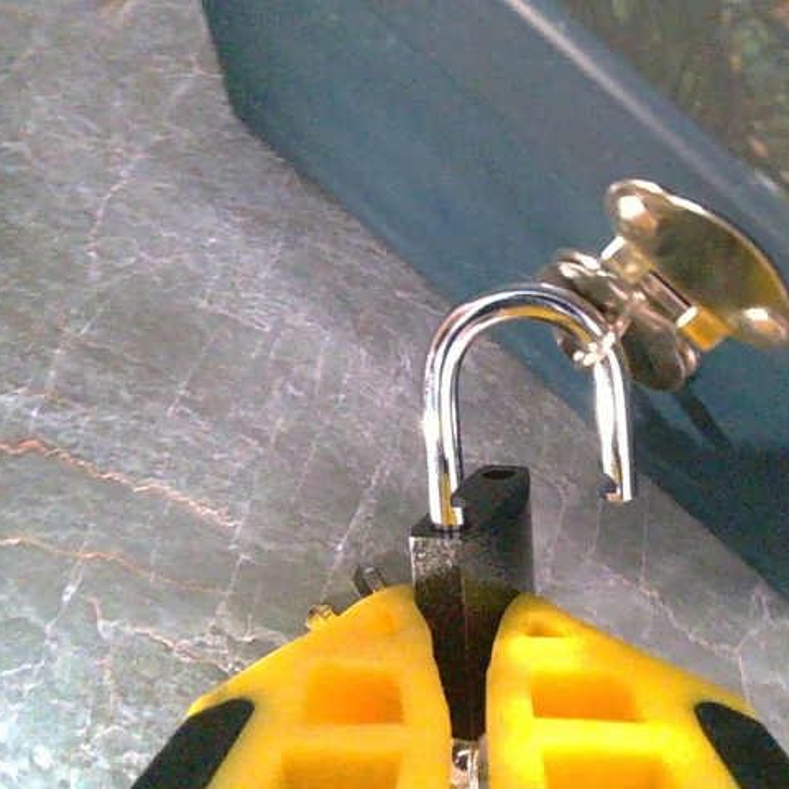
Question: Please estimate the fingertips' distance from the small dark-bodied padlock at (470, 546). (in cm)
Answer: 1.9 centimeters

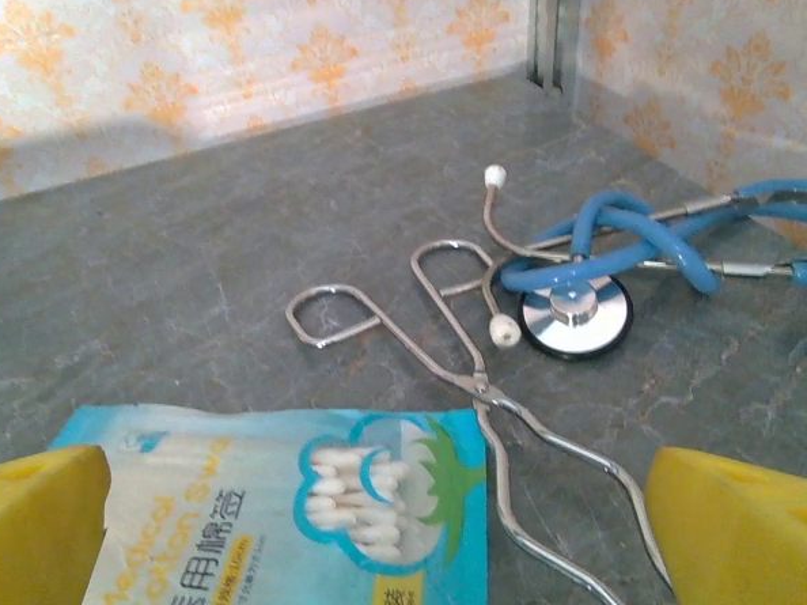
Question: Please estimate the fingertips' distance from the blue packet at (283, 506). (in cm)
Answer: 8.9 centimeters

